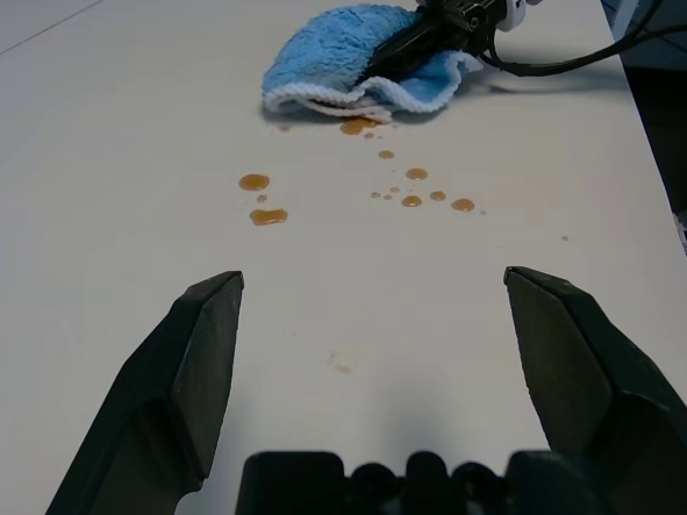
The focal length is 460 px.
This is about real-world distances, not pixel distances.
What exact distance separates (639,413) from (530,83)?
16.90 inches

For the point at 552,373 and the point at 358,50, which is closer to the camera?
the point at 552,373

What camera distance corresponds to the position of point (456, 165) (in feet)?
1.11

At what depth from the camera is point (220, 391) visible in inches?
4.14

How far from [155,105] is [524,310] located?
377mm

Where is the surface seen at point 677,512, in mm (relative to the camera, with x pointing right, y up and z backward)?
(50, -38, -68)

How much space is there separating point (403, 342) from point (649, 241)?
0.575ft

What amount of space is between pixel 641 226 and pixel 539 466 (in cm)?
28.9

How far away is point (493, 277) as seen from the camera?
260mm

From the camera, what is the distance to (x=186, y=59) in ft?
1.53

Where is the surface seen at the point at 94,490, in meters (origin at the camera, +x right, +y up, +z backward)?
(-0.035, -0.033, -0.064)

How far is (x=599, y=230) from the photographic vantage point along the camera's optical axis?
0.29 metres

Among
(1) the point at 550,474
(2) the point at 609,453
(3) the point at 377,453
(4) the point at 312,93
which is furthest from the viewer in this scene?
(4) the point at 312,93

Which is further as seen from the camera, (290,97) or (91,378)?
(290,97)

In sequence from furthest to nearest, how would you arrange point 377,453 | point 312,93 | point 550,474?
point 312,93 > point 377,453 > point 550,474

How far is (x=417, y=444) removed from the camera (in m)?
0.19

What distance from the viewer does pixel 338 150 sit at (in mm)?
351

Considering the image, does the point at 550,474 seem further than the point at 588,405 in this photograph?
No

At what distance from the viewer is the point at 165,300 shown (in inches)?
9.59

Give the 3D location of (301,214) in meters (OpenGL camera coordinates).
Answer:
(-0.027, 0.028, -0.297)

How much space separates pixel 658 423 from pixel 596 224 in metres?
0.25

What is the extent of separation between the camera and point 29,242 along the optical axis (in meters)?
0.27
